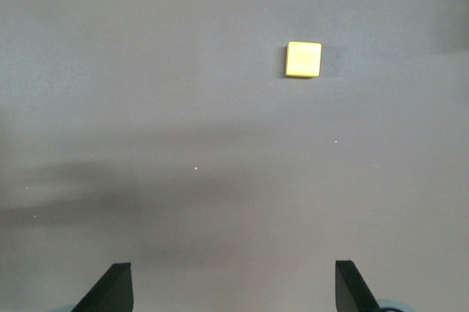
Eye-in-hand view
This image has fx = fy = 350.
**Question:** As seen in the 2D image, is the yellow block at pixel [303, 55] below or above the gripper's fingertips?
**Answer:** Above.

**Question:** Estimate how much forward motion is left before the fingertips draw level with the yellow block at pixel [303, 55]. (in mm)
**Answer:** 384 millimeters.

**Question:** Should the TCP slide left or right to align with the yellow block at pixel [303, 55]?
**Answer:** Right.

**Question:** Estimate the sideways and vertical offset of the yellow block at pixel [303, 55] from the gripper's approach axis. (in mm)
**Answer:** 85 millimeters to the right / 149 millimeters up.

